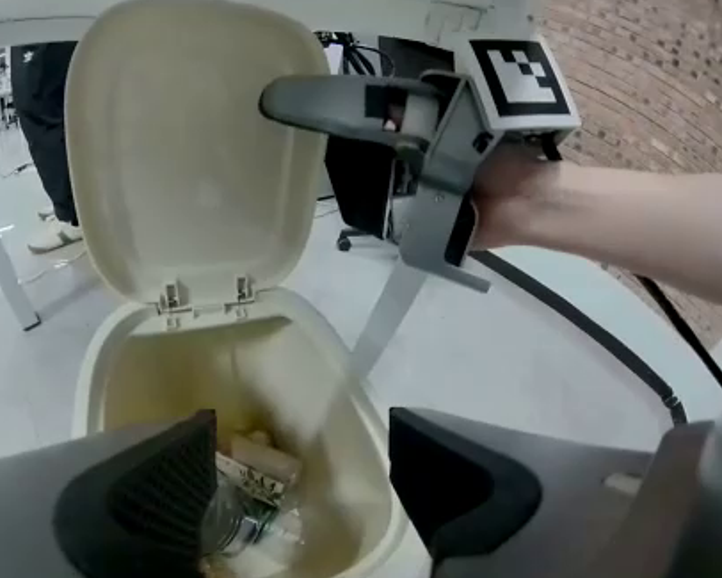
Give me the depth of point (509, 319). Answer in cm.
125 cm
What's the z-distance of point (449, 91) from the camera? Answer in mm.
131 mm
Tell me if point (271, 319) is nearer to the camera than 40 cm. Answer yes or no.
yes
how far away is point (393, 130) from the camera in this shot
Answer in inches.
6 in
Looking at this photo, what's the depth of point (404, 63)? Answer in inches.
39 in
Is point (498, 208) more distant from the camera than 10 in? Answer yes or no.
no
